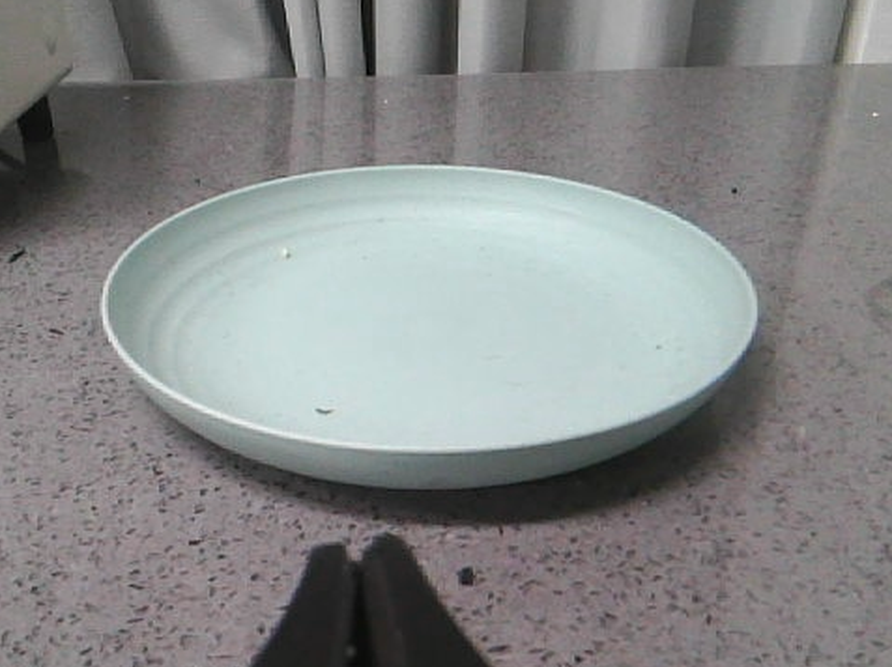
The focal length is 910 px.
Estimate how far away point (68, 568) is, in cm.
21.7
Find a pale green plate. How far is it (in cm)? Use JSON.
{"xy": [388, 326], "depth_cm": 31.0}
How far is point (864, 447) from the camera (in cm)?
25.3
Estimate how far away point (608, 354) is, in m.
0.29
